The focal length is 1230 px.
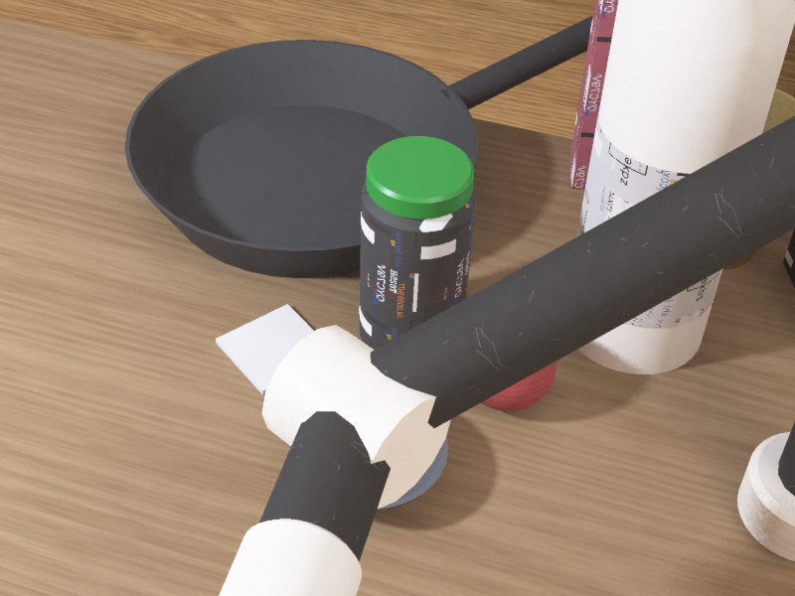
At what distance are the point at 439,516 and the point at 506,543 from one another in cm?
3.9

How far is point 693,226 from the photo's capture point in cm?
47.9

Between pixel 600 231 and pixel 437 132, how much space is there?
41.4 centimetres

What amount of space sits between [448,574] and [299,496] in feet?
0.713

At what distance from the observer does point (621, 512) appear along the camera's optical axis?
0.677 metres

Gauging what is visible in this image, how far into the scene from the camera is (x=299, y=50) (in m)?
0.927

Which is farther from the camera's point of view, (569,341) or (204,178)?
(204,178)

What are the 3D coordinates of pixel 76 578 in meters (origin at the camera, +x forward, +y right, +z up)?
(0.635, -0.166, -0.145)

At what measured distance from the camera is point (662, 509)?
0.679 metres

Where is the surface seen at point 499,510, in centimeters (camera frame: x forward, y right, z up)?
(67.5, 5.6, -11.6)

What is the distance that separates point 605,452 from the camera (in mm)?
707

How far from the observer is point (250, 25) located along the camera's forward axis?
2190 mm

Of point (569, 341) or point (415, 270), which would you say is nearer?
point (569, 341)

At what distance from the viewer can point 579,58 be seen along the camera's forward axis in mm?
2149

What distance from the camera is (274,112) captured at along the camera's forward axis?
0.929 metres

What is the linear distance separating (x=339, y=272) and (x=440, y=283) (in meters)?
0.122

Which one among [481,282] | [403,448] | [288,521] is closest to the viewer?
[288,521]
